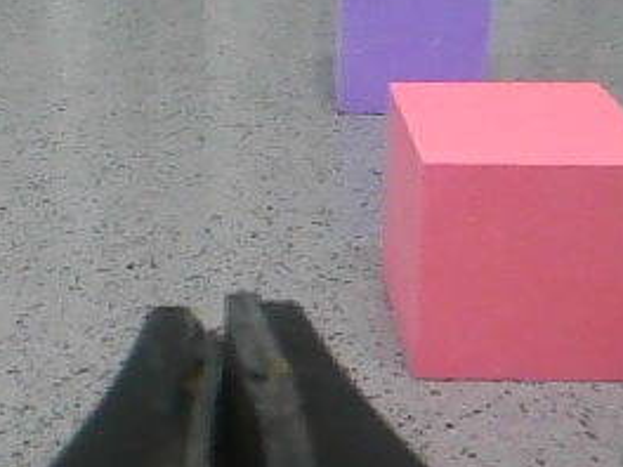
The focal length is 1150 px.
Query: Which one is closer up, pixel column 499, row 340 or the purple cube at column 411, row 27?
Result: pixel column 499, row 340
Query: Range to the red cube at column 522, row 227 (cm)? Round it.
Result: 29 cm
Query: Could you estimate how far pixel column 156, row 378 is from the camera (cm)? Round it.
Result: 10 cm
Query: Please tell me whether pixel column 614, row 284 or pixel column 300, row 326 is farther from the camera.
Result: pixel column 614, row 284
Query: Between pixel column 194, row 338 and pixel column 230, row 133, what's closest to the camera?
Result: pixel column 194, row 338
Query: please estimate depth for pixel column 418, row 446
[cm] Round it.
Result: 28 cm
